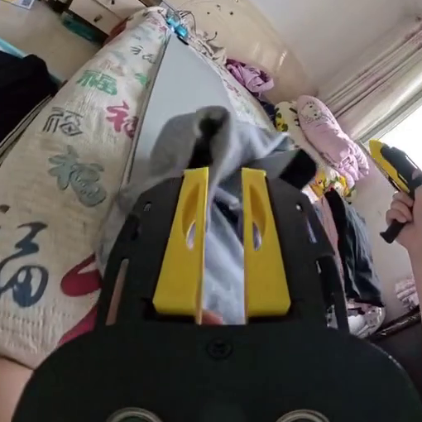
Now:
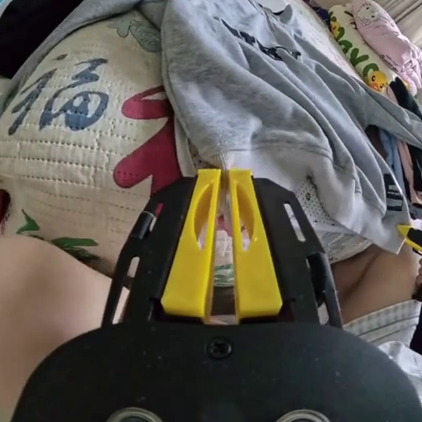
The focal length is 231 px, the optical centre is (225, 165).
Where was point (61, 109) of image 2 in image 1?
[8, 283]
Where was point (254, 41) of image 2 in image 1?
hidden
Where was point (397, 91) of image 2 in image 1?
[331, 198]
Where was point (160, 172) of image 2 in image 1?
hidden
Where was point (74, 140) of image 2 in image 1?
[22, 316]
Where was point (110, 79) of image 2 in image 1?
[50, 250]
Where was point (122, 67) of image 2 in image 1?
[61, 233]
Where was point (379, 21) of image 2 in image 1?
[321, 120]
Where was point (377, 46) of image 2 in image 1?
[318, 144]
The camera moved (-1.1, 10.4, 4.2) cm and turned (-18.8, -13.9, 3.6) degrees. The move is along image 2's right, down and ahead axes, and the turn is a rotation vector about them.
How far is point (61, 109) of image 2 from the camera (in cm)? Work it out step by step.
Match in image 1: (8, 283)
Lens distortion: too large to triangulate
Depth ≈ 15.7 cm
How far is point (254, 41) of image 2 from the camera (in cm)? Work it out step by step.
Match in image 1: hidden, so can't triangulate
Depth ≈ 39.3 cm
